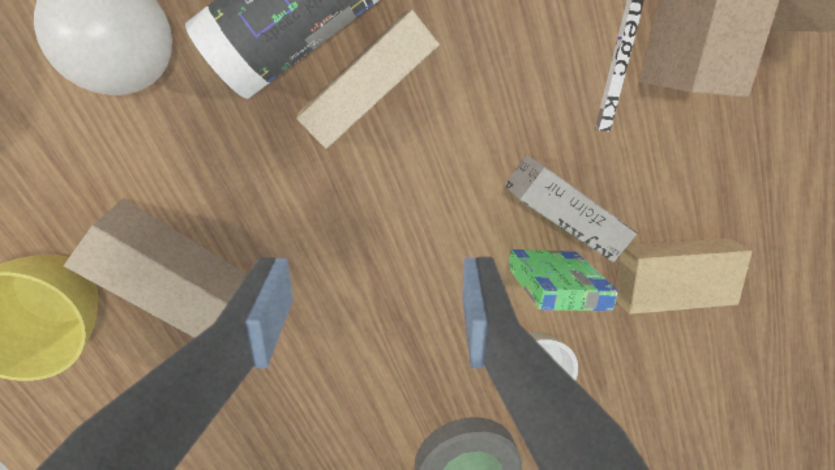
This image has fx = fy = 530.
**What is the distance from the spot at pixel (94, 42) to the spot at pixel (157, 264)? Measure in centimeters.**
12.0

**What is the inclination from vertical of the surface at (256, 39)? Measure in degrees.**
81

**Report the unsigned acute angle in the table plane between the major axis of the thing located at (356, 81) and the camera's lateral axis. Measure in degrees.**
41

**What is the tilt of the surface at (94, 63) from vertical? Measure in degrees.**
65

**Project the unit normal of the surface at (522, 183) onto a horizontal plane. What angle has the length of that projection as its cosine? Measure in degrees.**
1

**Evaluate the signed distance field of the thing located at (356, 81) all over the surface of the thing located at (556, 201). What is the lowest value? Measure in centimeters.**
9.9

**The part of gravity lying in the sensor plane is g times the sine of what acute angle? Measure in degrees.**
24

